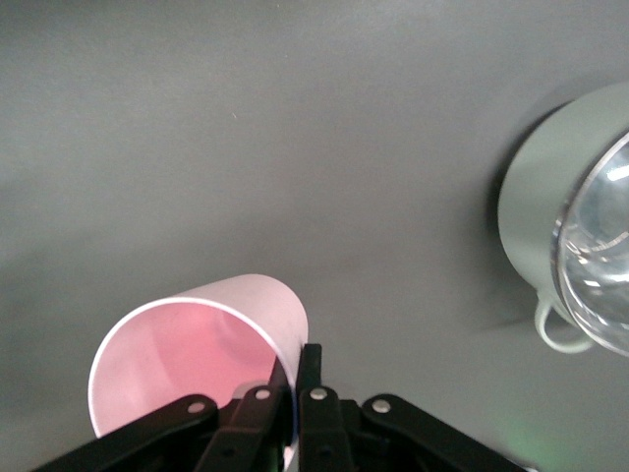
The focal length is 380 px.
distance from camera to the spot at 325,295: 49cm
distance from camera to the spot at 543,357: 52cm
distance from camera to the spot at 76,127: 42cm
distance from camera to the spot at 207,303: 14cm
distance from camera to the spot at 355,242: 47cm
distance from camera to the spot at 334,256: 47cm
